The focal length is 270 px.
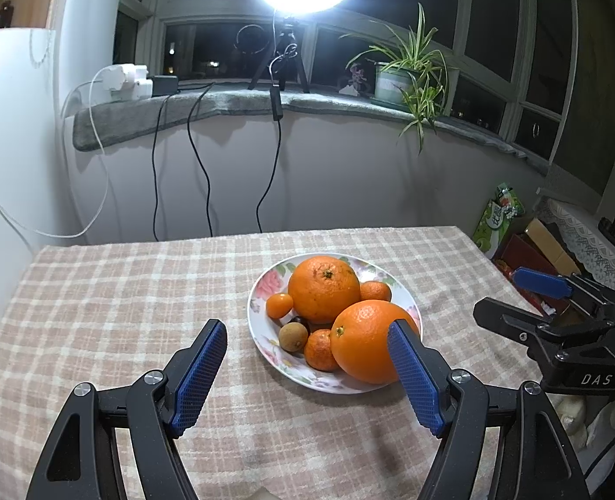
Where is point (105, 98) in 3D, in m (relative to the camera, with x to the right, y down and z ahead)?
(-0.422, -0.317, 0.374)

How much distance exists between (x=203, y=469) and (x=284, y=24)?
28.58 inches

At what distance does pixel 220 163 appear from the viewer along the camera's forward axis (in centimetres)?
49.3

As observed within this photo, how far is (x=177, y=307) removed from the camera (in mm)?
272

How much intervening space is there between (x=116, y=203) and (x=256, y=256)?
1.209 ft

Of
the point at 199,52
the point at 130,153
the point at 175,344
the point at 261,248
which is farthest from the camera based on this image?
the point at 199,52

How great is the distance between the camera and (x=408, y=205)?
68.9cm

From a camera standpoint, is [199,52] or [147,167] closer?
[147,167]

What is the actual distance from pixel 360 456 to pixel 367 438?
0.02 metres

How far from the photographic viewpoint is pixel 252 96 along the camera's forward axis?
0.43m

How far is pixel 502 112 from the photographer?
1406mm

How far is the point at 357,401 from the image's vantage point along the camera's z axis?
21.0cm

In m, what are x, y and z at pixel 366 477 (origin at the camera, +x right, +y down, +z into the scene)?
(0.047, 0.179, 0.151)

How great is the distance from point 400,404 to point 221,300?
0.22 m

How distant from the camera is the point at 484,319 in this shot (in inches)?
5.22

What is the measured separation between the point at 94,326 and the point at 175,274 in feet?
0.41

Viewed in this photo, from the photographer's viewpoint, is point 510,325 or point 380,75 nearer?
point 510,325

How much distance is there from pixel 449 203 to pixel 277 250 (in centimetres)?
60.4

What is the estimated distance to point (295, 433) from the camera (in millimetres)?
181

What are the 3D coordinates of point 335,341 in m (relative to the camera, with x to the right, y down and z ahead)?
(0.020, 0.066, 0.186)

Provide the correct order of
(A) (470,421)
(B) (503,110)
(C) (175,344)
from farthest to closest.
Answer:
(B) (503,110)
(C) (175,344)
(A) (470,421)

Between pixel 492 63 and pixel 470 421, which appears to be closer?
pixel 470 421

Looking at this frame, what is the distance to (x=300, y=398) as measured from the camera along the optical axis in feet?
0.69
